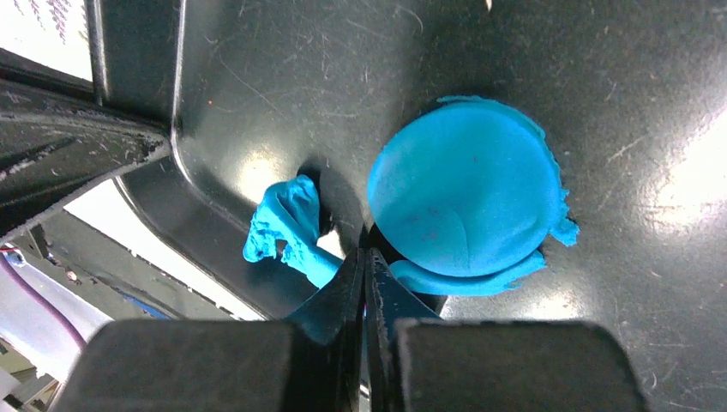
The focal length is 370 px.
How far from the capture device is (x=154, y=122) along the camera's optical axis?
153 millimetres

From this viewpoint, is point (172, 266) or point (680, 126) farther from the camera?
point (172, 266)

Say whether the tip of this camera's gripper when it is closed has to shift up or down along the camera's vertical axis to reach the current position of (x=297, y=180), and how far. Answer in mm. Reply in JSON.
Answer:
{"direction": "up", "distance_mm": 30}

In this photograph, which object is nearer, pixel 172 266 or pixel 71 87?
pixel 71 87

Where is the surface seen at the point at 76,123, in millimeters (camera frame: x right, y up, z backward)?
(-100, 30, -126)

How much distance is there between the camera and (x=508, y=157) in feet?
0.34

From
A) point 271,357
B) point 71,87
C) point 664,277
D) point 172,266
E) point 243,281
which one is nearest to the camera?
point 271,357

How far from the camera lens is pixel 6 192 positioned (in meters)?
0.13

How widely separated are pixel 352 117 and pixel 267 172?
5.1 cm

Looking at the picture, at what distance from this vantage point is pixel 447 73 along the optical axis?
0.10 metres

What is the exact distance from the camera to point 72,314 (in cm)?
38.8

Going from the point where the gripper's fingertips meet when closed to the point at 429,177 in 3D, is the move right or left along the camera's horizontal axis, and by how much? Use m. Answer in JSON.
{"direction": "right", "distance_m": 0.021}

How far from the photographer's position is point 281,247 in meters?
0.16

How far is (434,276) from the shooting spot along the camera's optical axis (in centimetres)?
14.2

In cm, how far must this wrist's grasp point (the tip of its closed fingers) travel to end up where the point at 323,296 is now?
5.6

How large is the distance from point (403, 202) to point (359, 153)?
23 mm

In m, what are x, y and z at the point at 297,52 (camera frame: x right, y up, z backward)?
(-0.023, 0.052, -0.121)

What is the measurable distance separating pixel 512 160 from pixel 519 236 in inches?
1.04

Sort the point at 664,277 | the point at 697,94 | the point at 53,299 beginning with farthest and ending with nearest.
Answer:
the point at 53,299, the point at 664,277, the point at 697,94

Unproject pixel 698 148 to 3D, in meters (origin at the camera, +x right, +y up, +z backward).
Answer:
(0.081, 0.015, -0.090)

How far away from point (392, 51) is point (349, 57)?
0.57 inches

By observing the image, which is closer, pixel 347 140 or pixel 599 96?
pixel 599 96

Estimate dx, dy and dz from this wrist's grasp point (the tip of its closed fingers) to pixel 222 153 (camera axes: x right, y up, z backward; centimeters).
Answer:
(-6.2, 4.3, -1.2)

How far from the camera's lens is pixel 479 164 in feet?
0.36

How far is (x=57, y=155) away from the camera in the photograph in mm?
132

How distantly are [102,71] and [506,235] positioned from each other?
0.490ft

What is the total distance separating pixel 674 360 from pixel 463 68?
0.12m
